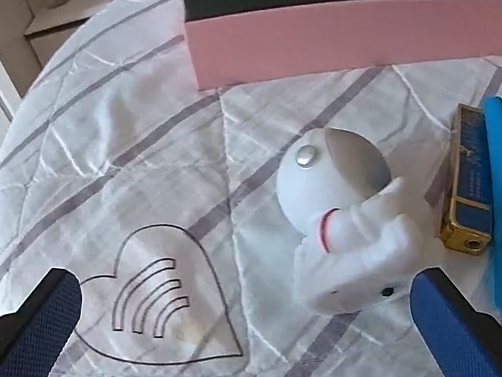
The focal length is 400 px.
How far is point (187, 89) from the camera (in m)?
0.231
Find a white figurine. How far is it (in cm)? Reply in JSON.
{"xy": [361, 249], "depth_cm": 10.9}
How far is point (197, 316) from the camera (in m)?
0.138
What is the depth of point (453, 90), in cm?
20.8
